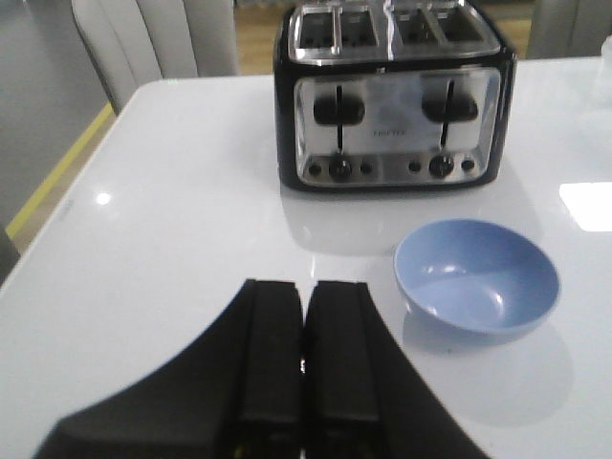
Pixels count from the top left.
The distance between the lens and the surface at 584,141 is 645 millimeters.
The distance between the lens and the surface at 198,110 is 796 millimeters.
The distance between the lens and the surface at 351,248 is 513 millimeters.
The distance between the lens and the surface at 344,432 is 71 millimeters.
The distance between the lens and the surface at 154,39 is 1516 millimeters.
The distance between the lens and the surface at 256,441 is 72 millimeters.
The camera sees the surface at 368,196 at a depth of 581 millimeters.
